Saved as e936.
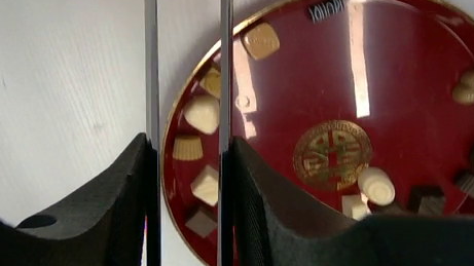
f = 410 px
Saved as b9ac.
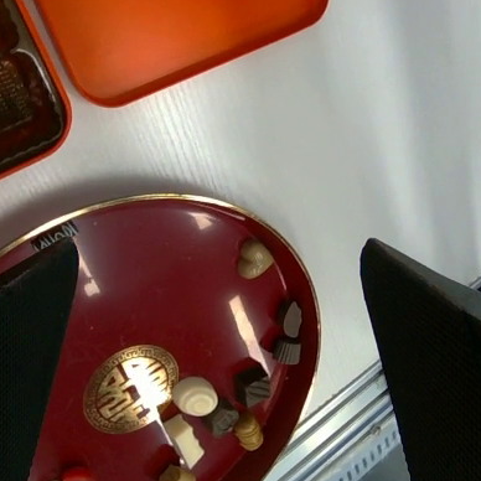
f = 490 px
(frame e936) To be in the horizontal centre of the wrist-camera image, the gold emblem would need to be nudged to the left.
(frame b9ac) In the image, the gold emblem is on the left.
